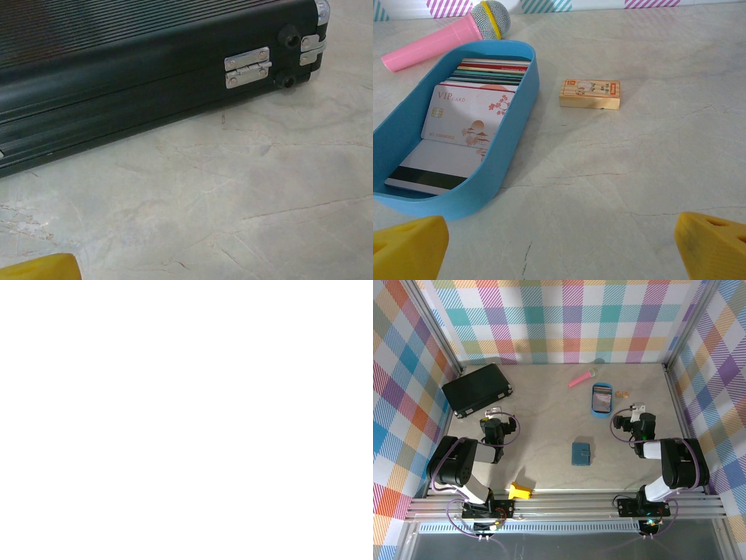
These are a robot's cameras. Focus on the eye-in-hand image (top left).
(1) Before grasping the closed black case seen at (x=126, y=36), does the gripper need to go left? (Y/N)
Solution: Y
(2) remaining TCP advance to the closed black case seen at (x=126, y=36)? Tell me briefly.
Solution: Still 12.6 cm.
